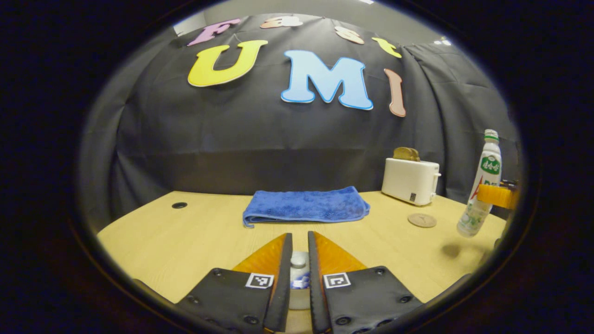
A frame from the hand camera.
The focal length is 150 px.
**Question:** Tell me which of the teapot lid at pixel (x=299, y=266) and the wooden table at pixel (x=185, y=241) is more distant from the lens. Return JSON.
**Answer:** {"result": "wooden table"}

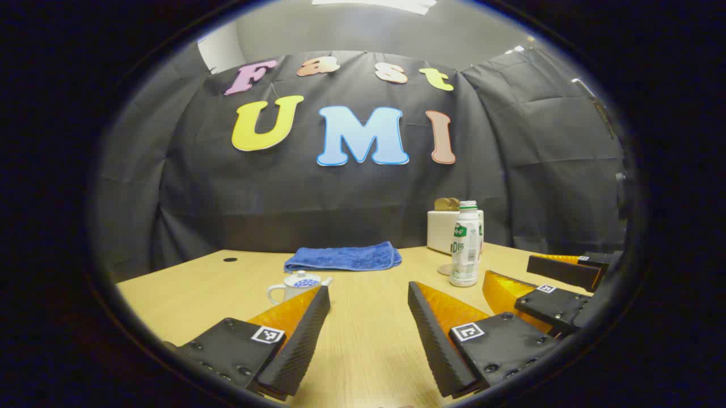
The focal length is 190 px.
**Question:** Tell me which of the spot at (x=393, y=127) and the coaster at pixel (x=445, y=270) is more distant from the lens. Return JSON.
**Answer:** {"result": "spot at (x=393, y=127)"}

